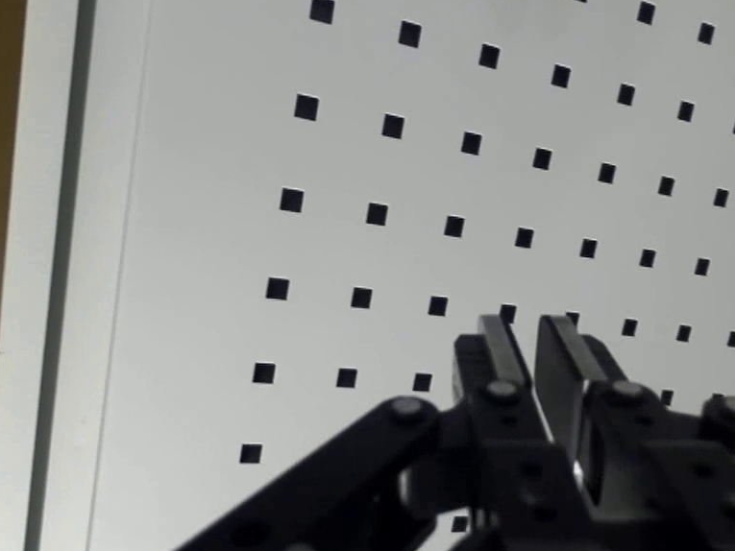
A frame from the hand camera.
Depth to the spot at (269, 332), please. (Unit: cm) Around 28.5 centimetres.
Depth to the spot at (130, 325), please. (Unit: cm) Around 27.2 centimetres.
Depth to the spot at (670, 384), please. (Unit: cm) Around 35.3 centimetres.
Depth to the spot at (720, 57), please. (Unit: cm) Around 31.9 centimetres.
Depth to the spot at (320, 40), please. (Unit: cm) Around 26.6 centimetres.
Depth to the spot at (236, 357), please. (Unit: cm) Around 28.4 centimetres.
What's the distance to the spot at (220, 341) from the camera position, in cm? Around 28.1 centimetres.
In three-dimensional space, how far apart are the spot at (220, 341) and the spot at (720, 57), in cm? Around 27.6 centimetres.
